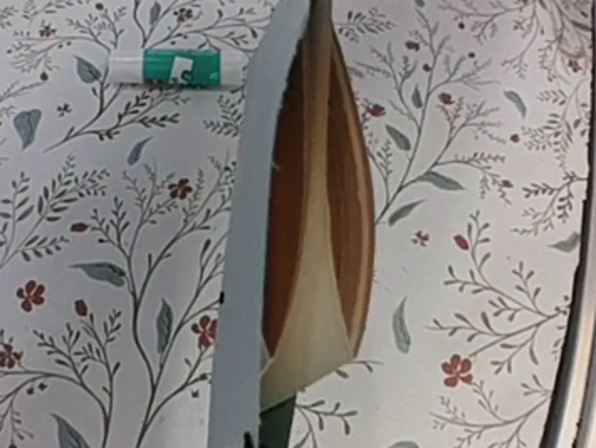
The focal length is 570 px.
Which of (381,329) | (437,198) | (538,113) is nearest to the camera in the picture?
(381,329)

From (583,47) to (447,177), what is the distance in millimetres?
229

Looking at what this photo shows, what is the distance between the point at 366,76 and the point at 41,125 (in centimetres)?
22.6

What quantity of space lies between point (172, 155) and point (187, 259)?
7.3 centimetres

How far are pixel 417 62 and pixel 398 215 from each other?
14.0 cm

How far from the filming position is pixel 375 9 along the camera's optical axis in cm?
44.1

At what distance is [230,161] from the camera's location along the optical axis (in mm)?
341

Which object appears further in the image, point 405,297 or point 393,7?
point 393,7

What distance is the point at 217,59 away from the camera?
0.357 meters

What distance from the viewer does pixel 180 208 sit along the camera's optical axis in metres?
0.319

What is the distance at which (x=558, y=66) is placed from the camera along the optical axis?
1.428 feet

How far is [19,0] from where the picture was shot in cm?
40.2

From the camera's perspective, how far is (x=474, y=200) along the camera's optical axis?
34.9cm

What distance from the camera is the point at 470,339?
0.299 metres

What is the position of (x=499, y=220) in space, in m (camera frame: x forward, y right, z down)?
(0.343, 0.126, -0.001)

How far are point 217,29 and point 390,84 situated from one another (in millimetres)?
134

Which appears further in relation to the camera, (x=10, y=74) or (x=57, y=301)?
(x=10, y=74)

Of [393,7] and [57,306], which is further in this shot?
[393,7]

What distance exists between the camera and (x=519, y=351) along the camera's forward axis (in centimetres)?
29.8

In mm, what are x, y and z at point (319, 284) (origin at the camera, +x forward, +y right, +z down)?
(123, 5, 13)

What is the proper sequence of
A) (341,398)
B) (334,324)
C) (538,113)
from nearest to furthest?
(334,324) < (341,398) < (538,113)

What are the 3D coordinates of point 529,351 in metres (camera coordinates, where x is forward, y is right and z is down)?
(0.298, 0.129, 0.072)
